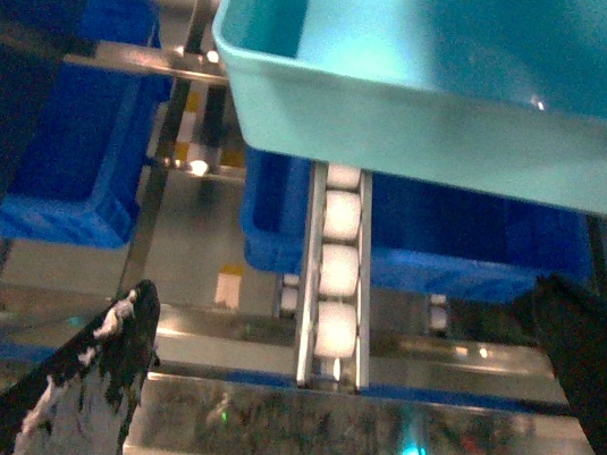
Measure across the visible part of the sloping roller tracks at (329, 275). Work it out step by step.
True size: about 4.2 cm
Edge pixels: (300, 275), (368, 277)
Size in the image = sqrt((368 - 300)^2 + (277 - 275)^2) = 68 px
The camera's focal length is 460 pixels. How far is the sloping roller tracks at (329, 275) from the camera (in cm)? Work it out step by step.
Depth = focal length * true size / size in the image = 460 * 4.2 / 68 = 28.4 cm
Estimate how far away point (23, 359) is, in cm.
23.5
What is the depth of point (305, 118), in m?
0.236
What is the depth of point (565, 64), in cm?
35.6
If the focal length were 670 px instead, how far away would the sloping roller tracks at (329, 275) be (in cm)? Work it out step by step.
Depth = focal length * true size / size in the image = 670 * 4.2 / 68 = 41.4 cm
